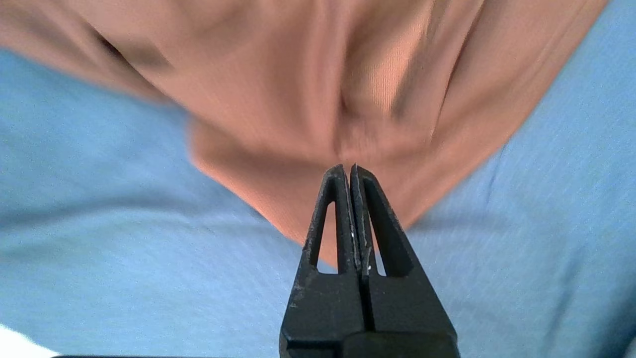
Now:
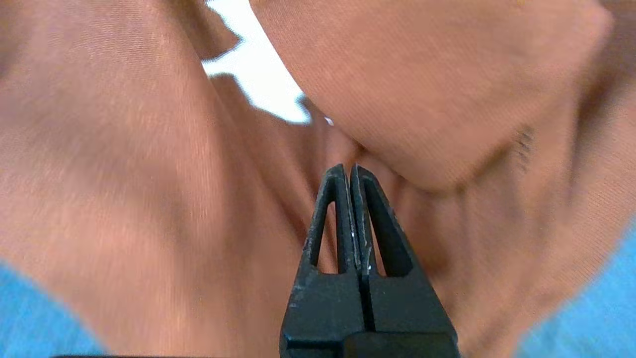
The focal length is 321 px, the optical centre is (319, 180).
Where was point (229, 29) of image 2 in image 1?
out of view
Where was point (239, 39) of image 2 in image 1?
out of view
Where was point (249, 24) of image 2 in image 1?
out of view
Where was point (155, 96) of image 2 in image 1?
out of view
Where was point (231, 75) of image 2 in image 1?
out of view
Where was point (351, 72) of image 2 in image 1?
out of view
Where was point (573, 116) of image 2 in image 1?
out of view
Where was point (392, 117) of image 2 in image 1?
out of view
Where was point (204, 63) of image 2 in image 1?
out of view
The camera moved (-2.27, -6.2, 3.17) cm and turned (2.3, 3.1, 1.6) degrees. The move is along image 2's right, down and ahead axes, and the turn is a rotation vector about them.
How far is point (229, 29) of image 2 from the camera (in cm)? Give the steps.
Match in image 1: out of view, so can't triangulate
Depth by eye ~ 14.5 cm
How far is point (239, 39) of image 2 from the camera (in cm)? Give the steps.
Match in image 1: out of view, so can't triangulate
Depth by eye ~ 14.5 cm
